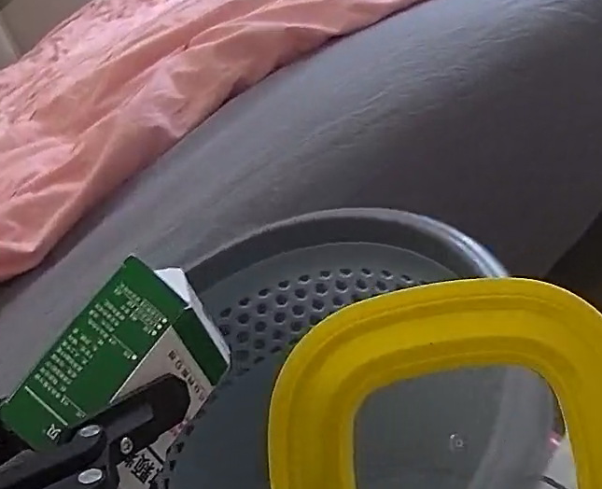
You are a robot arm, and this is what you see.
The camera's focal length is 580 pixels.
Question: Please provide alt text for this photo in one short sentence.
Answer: A black gripper is beside a green and white box at a grey perforated basket, with a yellow-rimmed object in the foreground.

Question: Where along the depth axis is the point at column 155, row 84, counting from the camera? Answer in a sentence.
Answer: In camera coordinates, the point at column 155, row 84 has a depth of 502 millimetres.

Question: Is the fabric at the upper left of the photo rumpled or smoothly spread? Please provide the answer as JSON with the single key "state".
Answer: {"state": "rumpled"}

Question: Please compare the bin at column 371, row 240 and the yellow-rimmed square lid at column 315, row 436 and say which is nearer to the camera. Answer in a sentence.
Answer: Of the bin at column 371, row 240 and the yellow-rimmed square lid at column 315, row 436, the shallower in depth is the yellow-rimmed square lid.

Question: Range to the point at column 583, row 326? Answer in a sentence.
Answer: The point at column 583, row 326 appears at a camera distance of 90 millimetres.

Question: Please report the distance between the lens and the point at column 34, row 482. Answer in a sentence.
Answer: Looking through the camera, the point at column 34, row 482 is about 131 millimetres away.

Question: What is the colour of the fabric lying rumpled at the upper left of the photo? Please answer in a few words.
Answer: Pink

